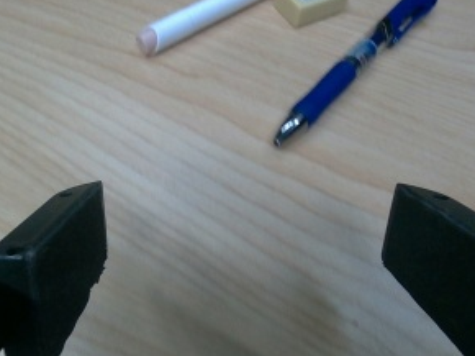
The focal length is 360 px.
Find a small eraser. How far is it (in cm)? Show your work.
Location: (305, 7)
Edges: (275, 9), (343, 9)
Size in the image = 343 - 275 = 68 px
Actual size ≈ 3.6 cm
Distance = focal length × actual size / size in the image = 360 × 3.6 / 68 = 19.1 cm
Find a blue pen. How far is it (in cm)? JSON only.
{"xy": [305, 117], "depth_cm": 14.8}
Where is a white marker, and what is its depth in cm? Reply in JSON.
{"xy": [169, 30], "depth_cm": 17.3}
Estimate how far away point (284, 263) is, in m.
0.125
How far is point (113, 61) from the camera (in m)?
0.176
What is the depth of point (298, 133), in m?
0.154
